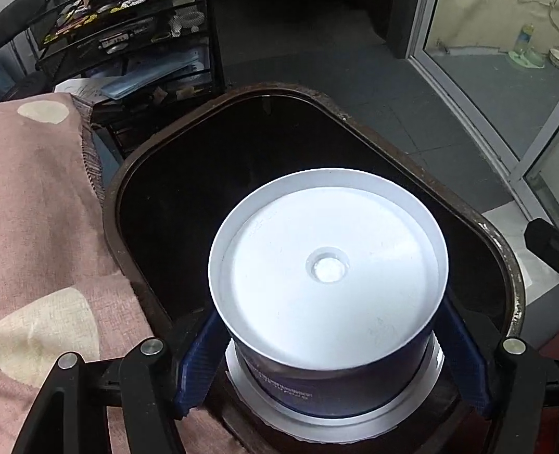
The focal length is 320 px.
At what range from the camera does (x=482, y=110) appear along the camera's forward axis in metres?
1.053

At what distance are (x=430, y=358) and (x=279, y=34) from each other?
1.823m

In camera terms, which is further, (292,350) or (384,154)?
(384,154)

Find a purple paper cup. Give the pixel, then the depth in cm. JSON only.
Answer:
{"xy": [328, 288], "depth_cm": 8.0}

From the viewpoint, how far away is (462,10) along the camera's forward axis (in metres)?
1.046

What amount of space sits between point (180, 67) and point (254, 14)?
4.993ft

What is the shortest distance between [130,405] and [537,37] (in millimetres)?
2240

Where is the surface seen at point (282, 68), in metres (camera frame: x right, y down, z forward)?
(-0.004, -0.725, 1.355)

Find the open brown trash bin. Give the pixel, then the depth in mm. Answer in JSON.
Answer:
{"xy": [500, 247], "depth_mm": 179}

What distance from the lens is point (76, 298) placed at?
0.125 meters

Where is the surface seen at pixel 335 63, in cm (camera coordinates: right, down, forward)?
(24.6, -77.0, 135.2)

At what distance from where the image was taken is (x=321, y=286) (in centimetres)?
8.1

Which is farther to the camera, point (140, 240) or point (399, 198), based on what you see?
point (140, 240)

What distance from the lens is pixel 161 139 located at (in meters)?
0.252

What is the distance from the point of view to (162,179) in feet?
0.896

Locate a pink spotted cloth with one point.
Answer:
(11, 267)

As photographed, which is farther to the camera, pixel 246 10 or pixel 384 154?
pixel 246 10

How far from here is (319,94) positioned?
261mm

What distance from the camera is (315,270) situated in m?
0.085
